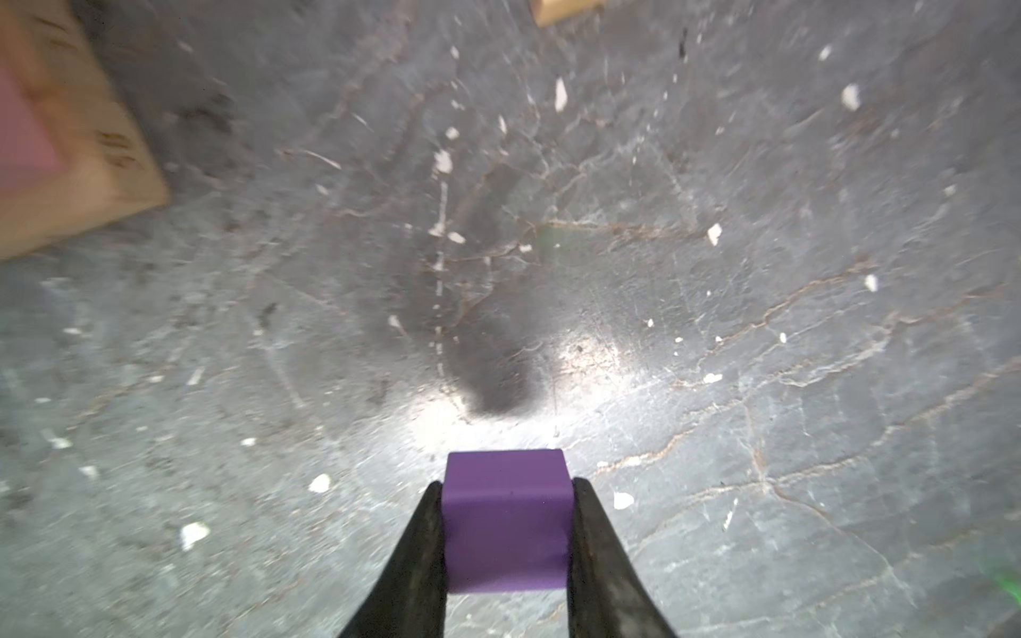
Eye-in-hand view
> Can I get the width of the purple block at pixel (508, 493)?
~0.029 meters.
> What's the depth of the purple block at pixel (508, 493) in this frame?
~0.081 meters.
